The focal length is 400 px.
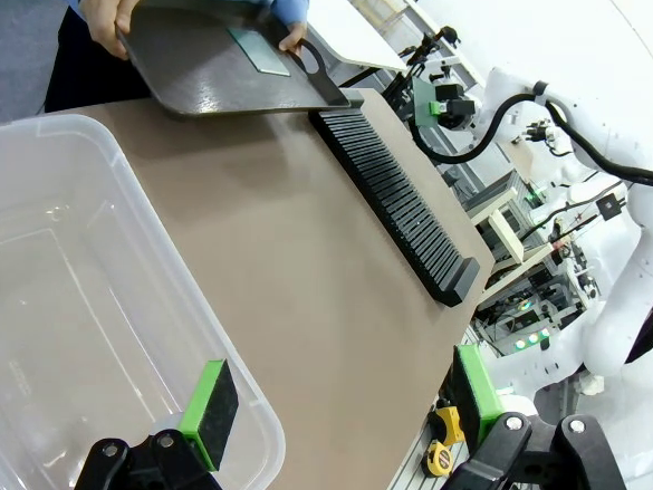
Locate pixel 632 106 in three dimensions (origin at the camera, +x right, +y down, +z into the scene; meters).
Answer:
(2.951, -1.345, 2.946)

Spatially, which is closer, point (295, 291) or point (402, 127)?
point (295, 291)

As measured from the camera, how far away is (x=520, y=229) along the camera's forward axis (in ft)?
7.67

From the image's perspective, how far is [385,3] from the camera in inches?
132.11

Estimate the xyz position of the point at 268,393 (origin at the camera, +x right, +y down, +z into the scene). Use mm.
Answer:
(-61, 156, 404)

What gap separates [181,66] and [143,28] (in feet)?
0.28

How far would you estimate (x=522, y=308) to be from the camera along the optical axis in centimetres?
273.1

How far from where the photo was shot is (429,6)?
335.5 centimetres

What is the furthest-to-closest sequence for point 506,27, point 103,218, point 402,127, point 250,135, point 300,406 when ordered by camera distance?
point 506,27 > point 402,127 > point 250,135 > point 300,406 > point 103,218

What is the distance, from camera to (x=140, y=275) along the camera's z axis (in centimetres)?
31.8

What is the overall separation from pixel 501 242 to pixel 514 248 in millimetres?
224

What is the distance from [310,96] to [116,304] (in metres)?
0.48

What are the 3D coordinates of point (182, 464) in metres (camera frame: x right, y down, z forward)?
(-0.034, 0.052, 0.083)

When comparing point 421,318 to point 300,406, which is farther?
point 421,318

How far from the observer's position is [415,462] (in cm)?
67.5

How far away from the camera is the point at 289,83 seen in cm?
65.0

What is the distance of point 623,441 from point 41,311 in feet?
13.40

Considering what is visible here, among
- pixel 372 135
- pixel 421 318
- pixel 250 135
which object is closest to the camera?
pixel 250 135

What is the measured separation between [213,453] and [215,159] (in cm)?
47.6

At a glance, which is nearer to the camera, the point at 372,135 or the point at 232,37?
the point at 232,37

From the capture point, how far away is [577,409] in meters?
3.11

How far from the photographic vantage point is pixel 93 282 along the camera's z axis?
1.083 ft

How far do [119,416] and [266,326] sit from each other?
0.652 ft
